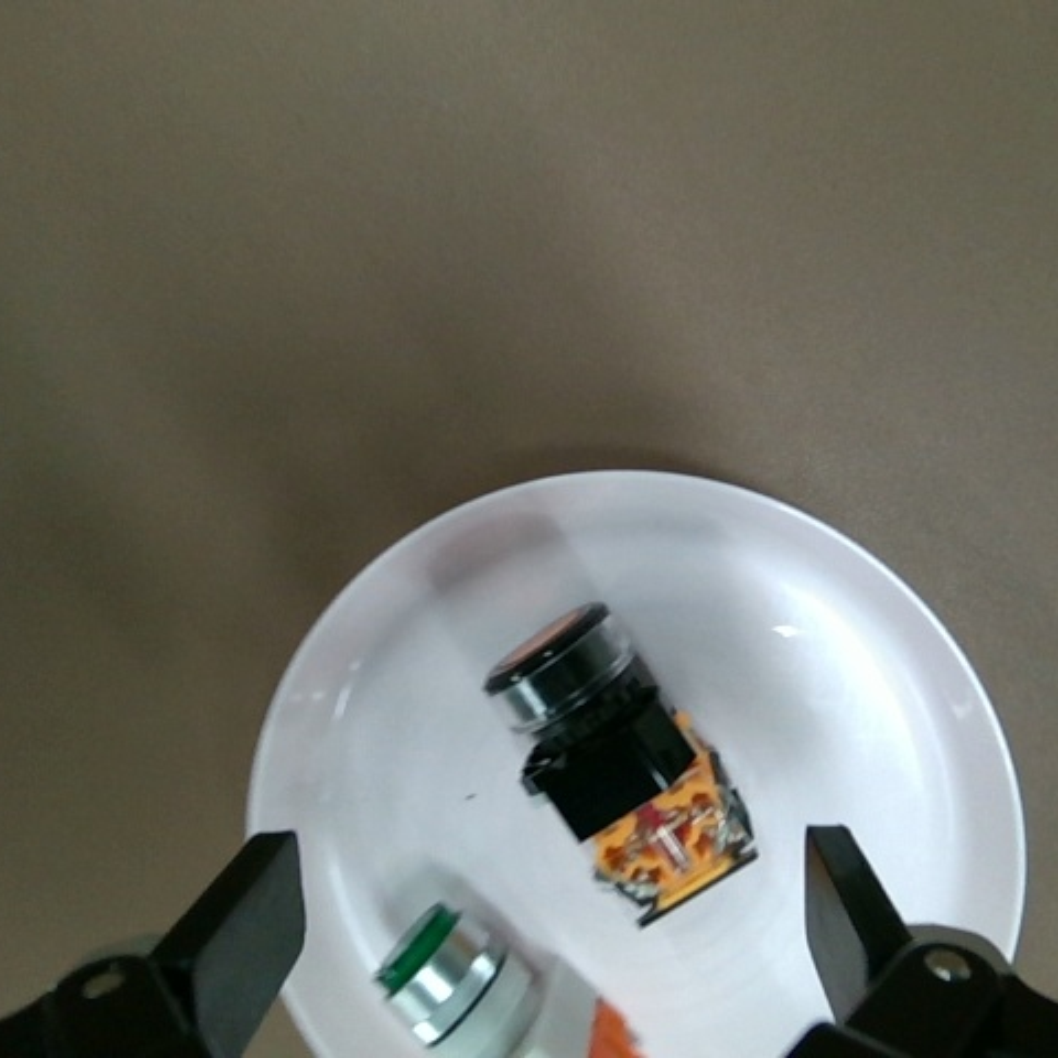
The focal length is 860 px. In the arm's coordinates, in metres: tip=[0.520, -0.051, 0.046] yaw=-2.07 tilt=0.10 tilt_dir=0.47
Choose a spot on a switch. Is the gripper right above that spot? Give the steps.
Switch: pixel (616, 772)
Where the gripper would land: (568, 795)
Offset right in the picture ≈ 0.010 m
Offset up in the picture ≈ 0.004 m
Picture right, in the arm's axes = (cos(yaw), sin(yaw)) = (cos(-2.07), sin(-2.07)) = (-0.479, -0.878)
Picture up, in the arm's axes = (-sin(yaw), cos(yaw)) = (0.878, -0.479)
Move = offset right * picture right + offset up * picture up = 0.010 * (-0.479, -0.878) + 0.004 * (0.878, -0.479) = (-0.001, -0.011) m
New position = tip + move = (0.520, -0.051) + (-0.001, -0.011) = (0.519, -0.062) m
Length of the move = sqrt((-0.001)^2 + (-0.011)^2) = 0.011 m
Lined up (within 0.02 m)? 0.011 < 0.02, so yes
